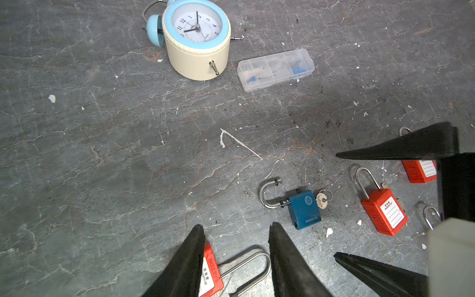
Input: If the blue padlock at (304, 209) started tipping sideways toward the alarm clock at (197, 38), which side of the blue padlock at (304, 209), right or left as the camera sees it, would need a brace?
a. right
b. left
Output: b. left
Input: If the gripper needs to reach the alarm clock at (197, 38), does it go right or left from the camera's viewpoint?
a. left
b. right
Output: a. left
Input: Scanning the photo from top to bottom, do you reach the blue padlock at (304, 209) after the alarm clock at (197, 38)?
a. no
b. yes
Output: b. yes
